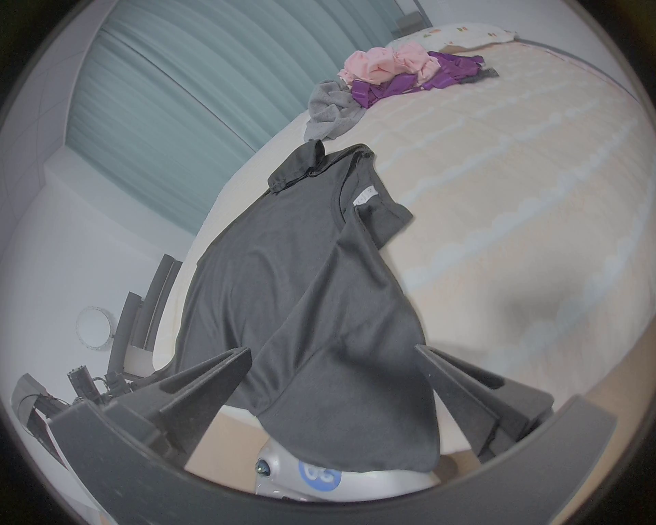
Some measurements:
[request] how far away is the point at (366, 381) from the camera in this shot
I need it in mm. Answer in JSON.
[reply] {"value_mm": 103}
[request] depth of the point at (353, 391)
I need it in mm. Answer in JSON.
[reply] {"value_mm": 104}
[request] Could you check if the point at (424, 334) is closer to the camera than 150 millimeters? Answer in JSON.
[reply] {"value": true}
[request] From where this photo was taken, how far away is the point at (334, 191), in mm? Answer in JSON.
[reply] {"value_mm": 233}
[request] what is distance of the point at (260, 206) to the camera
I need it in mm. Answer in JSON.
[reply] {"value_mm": 377}
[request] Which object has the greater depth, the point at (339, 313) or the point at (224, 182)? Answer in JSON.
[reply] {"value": "point at (224, 182)"}
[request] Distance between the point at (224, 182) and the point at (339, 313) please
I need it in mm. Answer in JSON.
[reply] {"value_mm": 2044}
